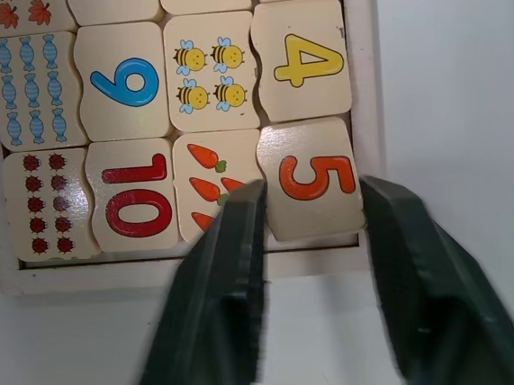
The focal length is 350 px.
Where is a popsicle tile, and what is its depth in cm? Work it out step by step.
Location: (119, 63)
Edges: (116, 25), (127, 138)
Span in pixels = √((127 - 116)² + (138 - 25)²) = 114 px
True span ≈ 3.5 cm
Distance from the camera = focal length · true span / span in pixels = 350 · 3.5 / 114 = 10.7 cm
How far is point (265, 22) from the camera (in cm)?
10.6
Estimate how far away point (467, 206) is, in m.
0.11
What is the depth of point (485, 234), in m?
0.12
